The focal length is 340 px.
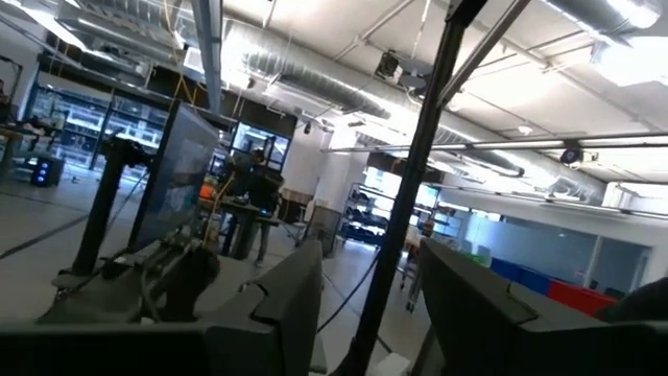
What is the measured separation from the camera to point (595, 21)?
187.0 cm

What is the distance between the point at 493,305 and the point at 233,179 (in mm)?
3575

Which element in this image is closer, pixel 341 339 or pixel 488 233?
pixel 341 339

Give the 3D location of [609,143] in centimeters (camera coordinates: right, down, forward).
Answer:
(198.4, -34.8, 243.3)

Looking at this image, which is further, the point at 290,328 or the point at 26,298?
the point at 26,298

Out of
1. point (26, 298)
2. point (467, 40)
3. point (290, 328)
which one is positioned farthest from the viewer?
point (467, 40)

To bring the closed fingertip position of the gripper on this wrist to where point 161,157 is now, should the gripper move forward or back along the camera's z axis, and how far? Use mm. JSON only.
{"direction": "forward", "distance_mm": 750}

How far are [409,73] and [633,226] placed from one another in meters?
4.058

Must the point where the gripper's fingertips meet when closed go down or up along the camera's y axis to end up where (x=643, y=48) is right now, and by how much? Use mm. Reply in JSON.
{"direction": "up", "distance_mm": 896}

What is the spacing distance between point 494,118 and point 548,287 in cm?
238.7

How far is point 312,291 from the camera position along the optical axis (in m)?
0.087

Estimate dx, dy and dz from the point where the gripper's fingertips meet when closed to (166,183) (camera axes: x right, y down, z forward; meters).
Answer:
(-0.493, -0.042, 0.845)

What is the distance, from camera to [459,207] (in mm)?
5445

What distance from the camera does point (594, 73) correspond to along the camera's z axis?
3.065 m

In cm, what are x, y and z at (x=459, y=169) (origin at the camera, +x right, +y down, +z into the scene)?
(199.8, -35.1, 547.6)

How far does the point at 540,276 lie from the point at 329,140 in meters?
3.573

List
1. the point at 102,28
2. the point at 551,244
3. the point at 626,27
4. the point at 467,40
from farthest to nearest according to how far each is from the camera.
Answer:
1. the point at 551,244
2. the point at 102,28
3. the point at 467,40
4. the point at 626,27

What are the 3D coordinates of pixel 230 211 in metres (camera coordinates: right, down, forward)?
(-1.075, 0.203, 3.405)

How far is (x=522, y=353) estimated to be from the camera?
55mm

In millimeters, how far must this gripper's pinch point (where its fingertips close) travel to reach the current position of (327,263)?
5109

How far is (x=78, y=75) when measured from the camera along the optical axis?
16.400ft

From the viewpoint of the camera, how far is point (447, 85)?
67.4 cm

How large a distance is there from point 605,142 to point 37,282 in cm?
442.7

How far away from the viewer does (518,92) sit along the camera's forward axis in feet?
12.340

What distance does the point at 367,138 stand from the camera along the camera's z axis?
5671mm

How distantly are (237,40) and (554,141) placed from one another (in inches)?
137.22

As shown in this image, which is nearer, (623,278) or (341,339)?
(341,339)
